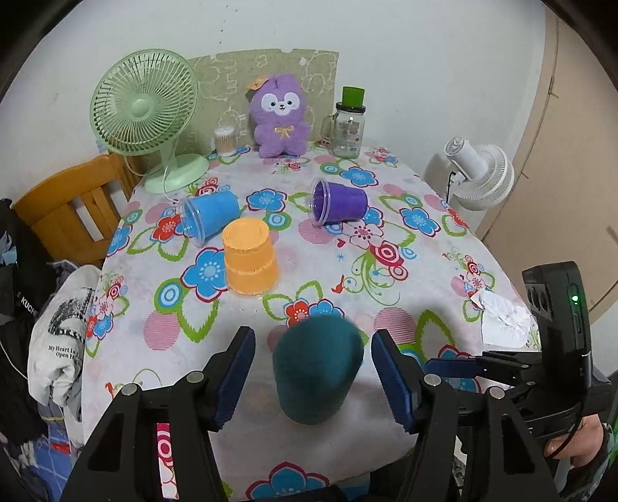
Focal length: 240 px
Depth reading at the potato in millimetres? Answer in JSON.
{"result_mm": null}
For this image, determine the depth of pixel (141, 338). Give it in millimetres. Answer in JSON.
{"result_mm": 238}
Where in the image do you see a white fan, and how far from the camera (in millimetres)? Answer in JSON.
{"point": [481, 174], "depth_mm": 626}
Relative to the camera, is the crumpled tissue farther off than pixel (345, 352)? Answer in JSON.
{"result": true}
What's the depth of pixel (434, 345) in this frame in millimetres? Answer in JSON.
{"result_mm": 257}
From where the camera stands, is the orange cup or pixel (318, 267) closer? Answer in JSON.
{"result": "orange cup"}
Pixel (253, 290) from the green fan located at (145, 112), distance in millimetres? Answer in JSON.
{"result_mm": 366}
